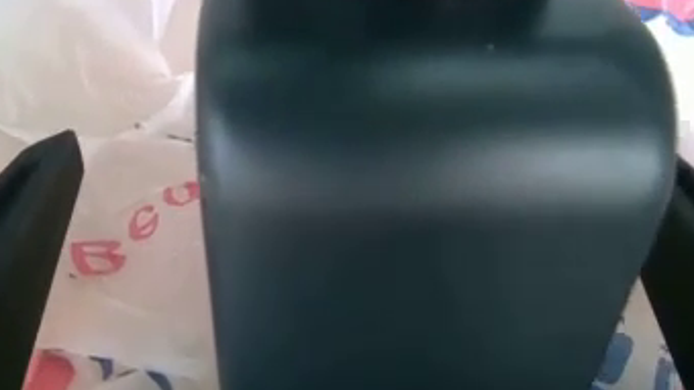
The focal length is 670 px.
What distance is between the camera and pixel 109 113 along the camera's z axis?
196 mm

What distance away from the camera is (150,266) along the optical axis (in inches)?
6.50

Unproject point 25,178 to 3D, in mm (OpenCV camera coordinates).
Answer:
(-51, -3, 102)

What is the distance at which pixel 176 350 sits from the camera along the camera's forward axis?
147 mm

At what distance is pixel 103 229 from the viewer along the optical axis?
0.560ft

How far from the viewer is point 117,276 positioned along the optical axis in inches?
6.36

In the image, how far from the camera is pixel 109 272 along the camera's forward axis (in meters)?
0.162

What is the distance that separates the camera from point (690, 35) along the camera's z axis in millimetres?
168

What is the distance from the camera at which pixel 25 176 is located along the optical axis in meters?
0.102

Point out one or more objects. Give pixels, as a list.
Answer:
- dark bottle (431, 219)
